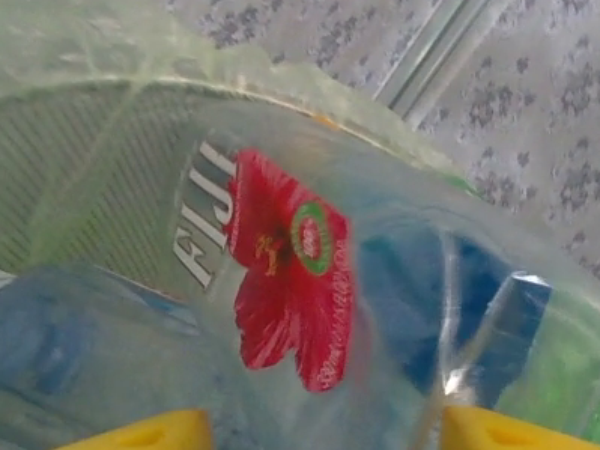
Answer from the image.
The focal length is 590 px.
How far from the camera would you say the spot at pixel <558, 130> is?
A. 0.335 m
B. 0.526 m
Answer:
B. 0.526 m
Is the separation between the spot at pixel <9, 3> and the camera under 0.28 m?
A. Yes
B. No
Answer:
A. Yes
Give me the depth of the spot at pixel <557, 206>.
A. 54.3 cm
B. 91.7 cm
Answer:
A. 54.3 cm
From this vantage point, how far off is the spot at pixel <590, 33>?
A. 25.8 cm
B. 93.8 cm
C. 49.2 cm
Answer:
C. 49.2 cm
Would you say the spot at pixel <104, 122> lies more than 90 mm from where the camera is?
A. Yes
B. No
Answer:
A. Yes
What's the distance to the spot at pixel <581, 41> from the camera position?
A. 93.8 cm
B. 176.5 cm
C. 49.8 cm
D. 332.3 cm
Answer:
C. 49.8 cm
